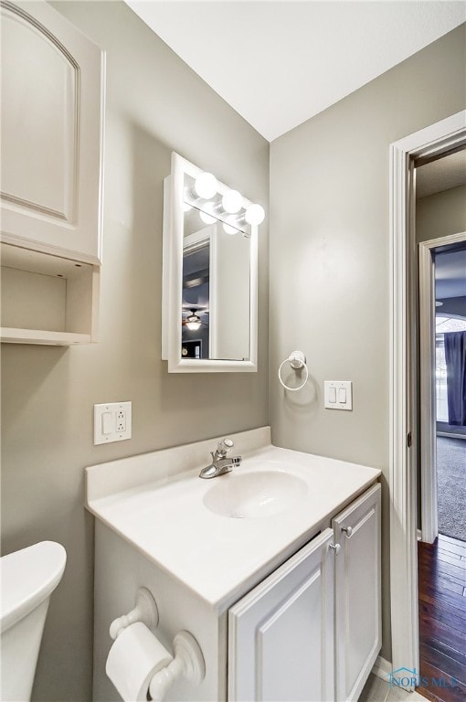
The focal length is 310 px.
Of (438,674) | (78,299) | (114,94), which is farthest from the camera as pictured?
(438,674)

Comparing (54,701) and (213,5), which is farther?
(213,5)

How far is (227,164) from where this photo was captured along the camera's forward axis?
1.46m

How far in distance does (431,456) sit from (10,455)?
2513mm

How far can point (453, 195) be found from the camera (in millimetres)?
2203

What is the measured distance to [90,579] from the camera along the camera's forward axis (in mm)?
953

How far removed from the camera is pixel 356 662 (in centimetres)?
106

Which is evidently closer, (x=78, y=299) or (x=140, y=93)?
(x=78, y=299)

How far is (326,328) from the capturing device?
146 cm

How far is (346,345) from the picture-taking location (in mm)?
1395

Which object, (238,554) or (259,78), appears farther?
(259,78)

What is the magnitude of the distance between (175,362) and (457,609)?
1947mm

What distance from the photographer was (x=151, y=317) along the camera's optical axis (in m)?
1.12

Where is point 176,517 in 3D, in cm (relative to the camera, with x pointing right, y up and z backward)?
(-16, -46, -86)

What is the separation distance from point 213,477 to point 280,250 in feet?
3.81

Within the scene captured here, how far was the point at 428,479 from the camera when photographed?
2.21m

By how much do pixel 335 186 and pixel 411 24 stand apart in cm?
56

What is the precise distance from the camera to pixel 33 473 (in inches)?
33.2

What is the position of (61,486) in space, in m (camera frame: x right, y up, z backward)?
(-0.49, -0.39, -0.90)

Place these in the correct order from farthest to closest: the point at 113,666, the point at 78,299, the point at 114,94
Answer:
1. the point at 114,94
2. the point at 78,299
3. the point at 113,666

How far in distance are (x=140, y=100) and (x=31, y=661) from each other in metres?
1.64

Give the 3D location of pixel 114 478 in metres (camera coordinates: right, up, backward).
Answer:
(-0.38, -0.41, -0.99)

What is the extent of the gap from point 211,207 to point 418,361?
6.14 feet
